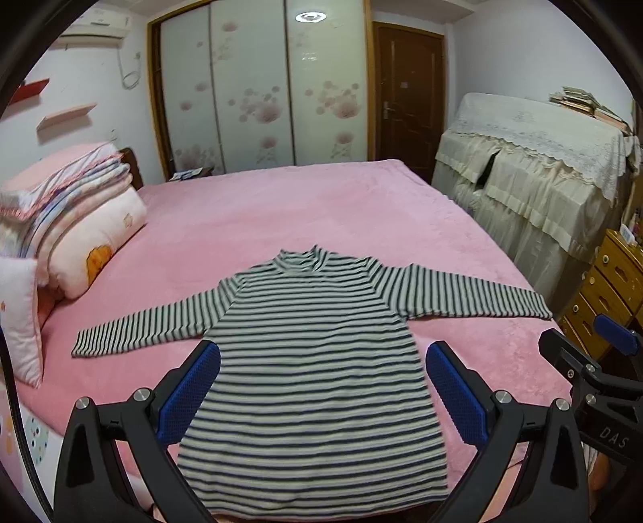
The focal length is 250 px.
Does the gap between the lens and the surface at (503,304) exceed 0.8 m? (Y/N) N.
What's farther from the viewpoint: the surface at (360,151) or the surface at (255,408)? The surface at (360,151).
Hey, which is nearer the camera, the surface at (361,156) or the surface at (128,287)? The surface at (128,287).
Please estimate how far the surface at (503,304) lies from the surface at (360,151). About 2.06 m.
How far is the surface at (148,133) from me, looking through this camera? About 1.69 m.
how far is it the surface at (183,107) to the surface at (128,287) About 2.14 m.
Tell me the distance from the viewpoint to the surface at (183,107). About 1.74 m.
